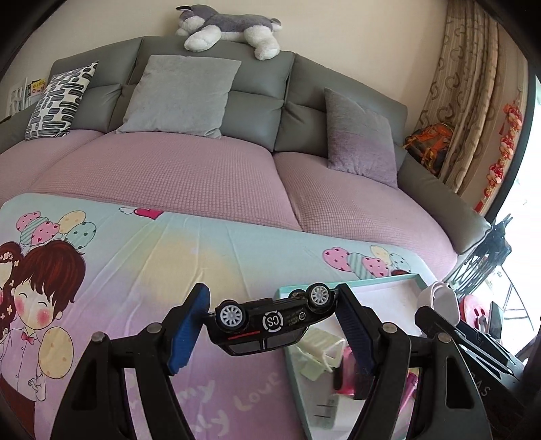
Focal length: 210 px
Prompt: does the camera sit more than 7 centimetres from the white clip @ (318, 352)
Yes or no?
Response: yes

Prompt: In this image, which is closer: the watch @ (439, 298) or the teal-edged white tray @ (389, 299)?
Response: The nearer one is the watch.

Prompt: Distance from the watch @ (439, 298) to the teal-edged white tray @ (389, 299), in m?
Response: I get 0.17 metres.

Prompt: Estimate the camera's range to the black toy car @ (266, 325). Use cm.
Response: About 9 centimetres from the camera.

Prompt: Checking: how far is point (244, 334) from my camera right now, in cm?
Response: Maybe 8 centimetres.

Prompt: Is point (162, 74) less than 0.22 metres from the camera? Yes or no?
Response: no

